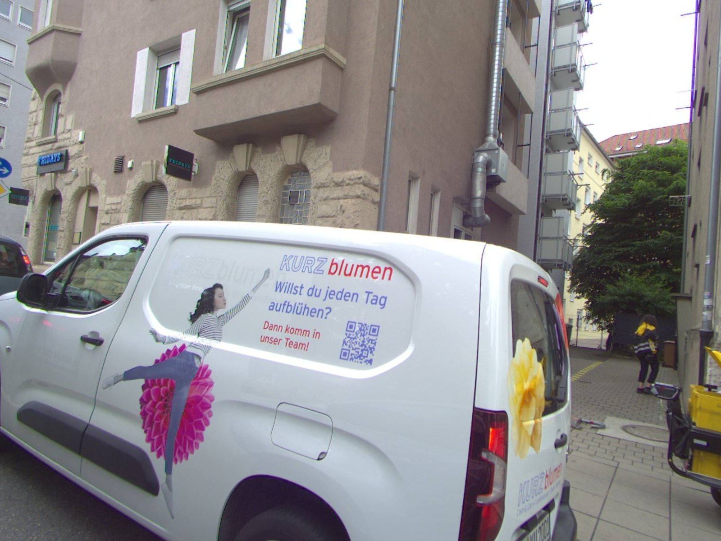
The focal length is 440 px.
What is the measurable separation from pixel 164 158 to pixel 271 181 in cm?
274

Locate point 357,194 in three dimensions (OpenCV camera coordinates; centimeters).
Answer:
(-5, -125, 765)

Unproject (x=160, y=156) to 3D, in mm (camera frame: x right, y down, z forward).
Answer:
(-4935, -2721, 11490)

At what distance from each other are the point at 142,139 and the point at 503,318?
41.9 feet

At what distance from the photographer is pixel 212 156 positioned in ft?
33.8

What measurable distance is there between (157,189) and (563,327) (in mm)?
11882

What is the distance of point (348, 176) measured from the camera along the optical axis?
307 inches

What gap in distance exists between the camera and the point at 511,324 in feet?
5.04

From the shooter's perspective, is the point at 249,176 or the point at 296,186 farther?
the point at 249,176

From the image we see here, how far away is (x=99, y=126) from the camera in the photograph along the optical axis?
44.3 feet

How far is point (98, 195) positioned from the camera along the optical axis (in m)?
13.6

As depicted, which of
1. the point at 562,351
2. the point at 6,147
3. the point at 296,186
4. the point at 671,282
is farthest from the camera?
the point at 6,147

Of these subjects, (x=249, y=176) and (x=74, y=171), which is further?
(x=74, y=171)

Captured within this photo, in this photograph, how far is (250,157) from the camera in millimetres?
9460

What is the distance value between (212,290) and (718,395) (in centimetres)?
436

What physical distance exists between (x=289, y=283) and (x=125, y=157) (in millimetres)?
12436

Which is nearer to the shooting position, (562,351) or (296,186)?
(562,351)

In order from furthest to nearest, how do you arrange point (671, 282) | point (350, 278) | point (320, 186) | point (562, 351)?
point (671, 282) > point (320, 186) > point (562, 351) > point (350, 278)

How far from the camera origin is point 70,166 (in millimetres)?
14264

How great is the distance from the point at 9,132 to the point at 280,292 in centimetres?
3801

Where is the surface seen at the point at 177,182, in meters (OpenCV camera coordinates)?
(-4.35, -2.01, 11.00)

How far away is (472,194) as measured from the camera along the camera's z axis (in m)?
11.4

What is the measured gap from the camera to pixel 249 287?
2179 mm
